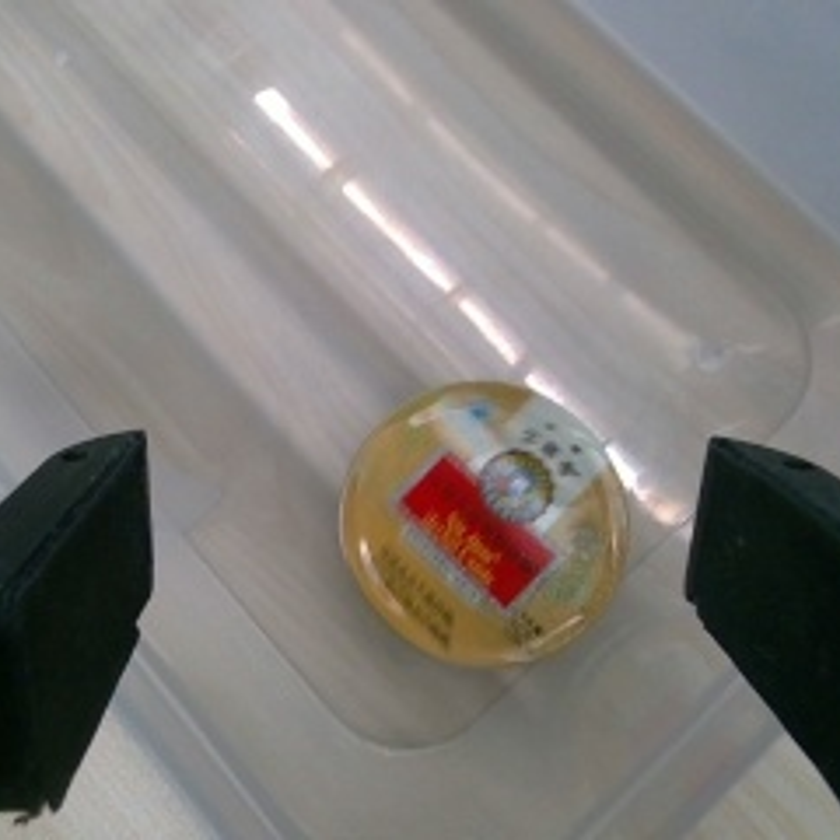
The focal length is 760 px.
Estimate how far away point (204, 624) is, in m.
0.211
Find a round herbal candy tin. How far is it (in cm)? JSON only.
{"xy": [484, 498], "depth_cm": 17.4}
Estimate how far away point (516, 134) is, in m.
0.235
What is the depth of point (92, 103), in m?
0.242
